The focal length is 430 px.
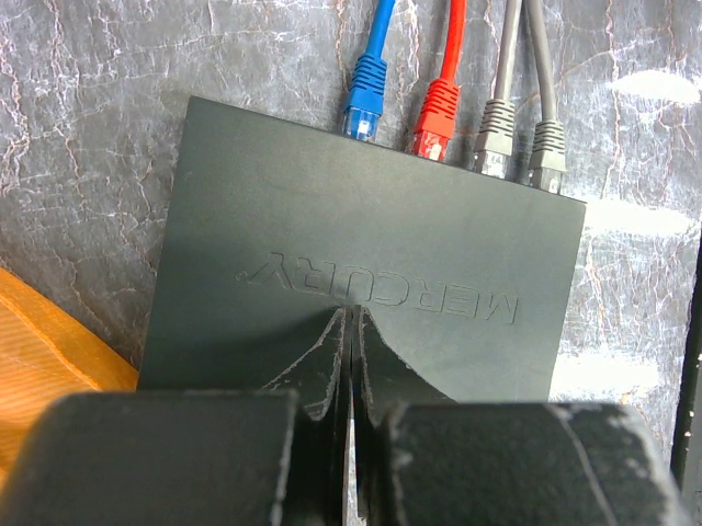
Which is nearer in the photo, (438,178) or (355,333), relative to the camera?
(355,333)

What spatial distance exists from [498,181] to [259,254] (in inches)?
3.73

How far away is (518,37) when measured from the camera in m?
0.193

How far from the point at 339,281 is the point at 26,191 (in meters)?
0.111

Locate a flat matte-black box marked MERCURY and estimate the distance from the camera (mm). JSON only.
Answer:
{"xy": [362, 275], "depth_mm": 154}

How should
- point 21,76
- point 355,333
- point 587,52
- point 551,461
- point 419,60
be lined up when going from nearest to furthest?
1. point 551,461
2. point 355,333
3. point 21,76
4. point 419,60
5. point 587,52

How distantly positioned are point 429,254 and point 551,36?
12.6 cm

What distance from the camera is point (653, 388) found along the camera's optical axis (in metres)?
0.231

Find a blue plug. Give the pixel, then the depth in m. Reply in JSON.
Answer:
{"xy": [364, 98], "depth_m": 0.159}

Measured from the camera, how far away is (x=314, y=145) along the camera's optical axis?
0.478 ft

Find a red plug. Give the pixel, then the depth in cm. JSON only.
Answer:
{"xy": [438, 119], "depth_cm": 16.7}

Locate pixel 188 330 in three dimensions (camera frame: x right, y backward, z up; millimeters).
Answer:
(-55, -139, -21)

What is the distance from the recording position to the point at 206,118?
0.136 m

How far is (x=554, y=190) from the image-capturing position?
0.183m

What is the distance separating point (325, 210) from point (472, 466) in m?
0.124

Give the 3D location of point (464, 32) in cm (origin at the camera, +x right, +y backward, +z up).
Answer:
(4.7, -18.6, 10.1)

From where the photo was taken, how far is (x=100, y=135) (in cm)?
15.0

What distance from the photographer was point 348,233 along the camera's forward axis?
0.152m

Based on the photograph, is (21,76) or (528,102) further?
(528,102)

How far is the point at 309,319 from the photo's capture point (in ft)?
0.491
